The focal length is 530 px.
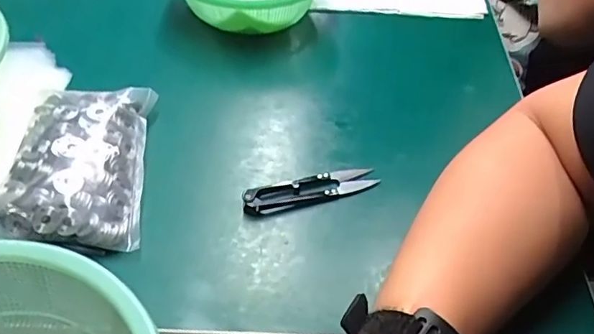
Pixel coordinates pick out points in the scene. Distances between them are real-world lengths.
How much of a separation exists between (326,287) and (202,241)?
0.302 ft

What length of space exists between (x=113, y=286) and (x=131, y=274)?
76mm

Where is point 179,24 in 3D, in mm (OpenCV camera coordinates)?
(-114, -140, 537)

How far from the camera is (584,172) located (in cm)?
29.2

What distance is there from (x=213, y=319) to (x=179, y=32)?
0.31 m

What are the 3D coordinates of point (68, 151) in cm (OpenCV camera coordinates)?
(-15.5, -1.0, 37.7)

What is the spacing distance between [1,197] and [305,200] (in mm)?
200

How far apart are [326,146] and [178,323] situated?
0.18 m

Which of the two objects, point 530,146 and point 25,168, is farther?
point 25,168

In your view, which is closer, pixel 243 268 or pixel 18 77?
pixel 243 268

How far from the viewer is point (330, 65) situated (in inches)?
20.29

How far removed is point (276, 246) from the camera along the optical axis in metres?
0.37

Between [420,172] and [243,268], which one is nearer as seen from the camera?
[243,268]

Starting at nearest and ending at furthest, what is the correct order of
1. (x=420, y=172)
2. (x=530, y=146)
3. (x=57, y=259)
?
(x=57, y=259), (x=530, y=146), (x=420, y=172)

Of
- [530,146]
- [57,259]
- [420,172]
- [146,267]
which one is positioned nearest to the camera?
[57,259]

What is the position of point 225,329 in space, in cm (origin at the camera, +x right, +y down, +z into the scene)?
(-4.3, 9.9, 32.5)

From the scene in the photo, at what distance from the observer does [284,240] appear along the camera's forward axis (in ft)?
1.21

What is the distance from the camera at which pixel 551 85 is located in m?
0.33

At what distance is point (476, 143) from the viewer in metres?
0.34

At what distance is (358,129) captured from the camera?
0.45 metres

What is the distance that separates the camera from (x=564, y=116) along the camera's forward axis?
0.31 metres

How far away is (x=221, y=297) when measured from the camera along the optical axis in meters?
0.34

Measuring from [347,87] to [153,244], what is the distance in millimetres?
236
